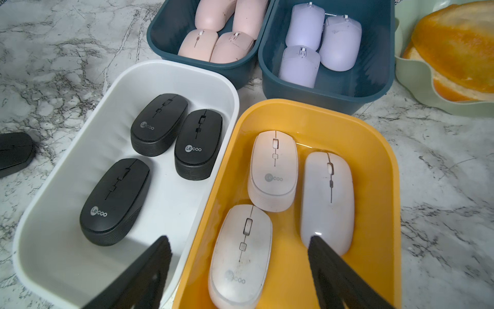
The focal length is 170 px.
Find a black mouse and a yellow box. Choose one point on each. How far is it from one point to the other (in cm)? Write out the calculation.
Black mouse: pixel (110, 210), depth ≈ 19.5 cm
Yellow box: pixel (321, 129), depth ≈ 21.0 cm
Difference across the image ≈ 26.0 cm
Depth difference = 21.0 - 19.5 = 1.5 cm
Total distance = √(difference across the image² + depth difference²) = √(26.0² + 1.5²) = 26.0 cm
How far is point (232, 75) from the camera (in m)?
0.241
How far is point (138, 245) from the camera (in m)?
0.210
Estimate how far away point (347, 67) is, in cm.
27.7
